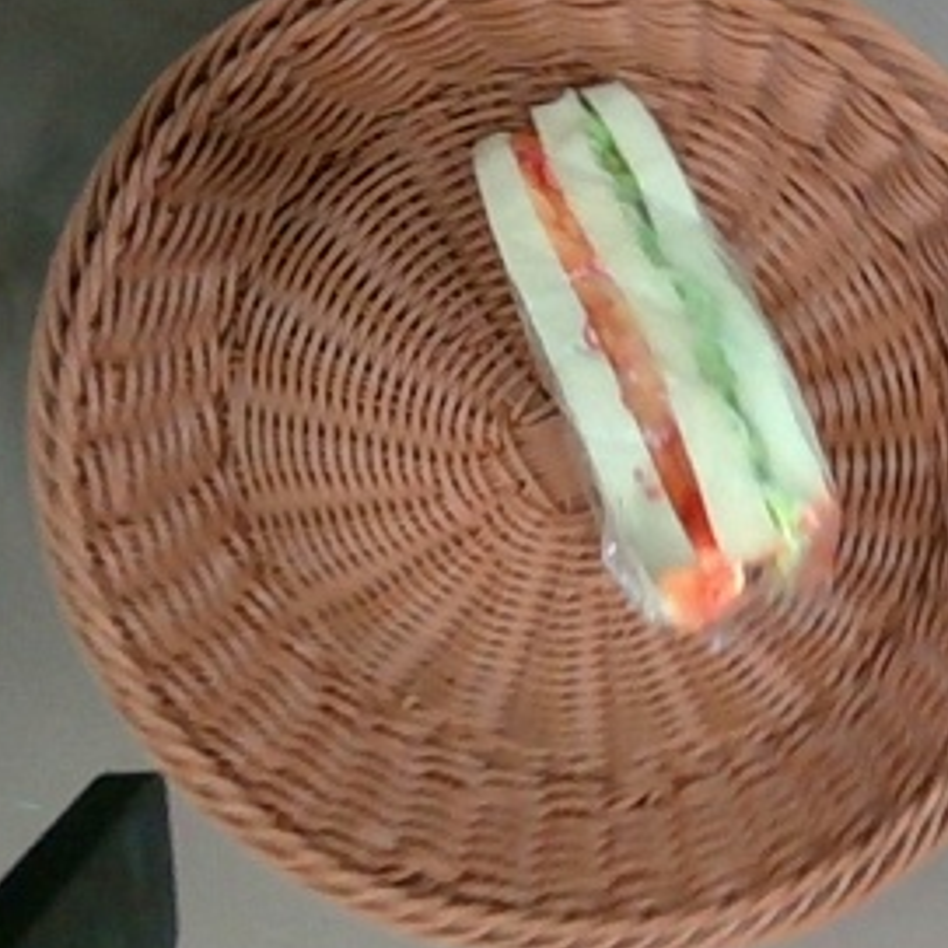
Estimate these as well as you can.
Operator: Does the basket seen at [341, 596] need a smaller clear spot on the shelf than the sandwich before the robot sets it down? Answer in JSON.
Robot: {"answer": "no"}
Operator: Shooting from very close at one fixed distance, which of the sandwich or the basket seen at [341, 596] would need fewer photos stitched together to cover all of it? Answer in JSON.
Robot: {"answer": "the sandwich"}
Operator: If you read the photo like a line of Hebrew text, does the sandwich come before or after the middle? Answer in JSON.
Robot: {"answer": "before"}
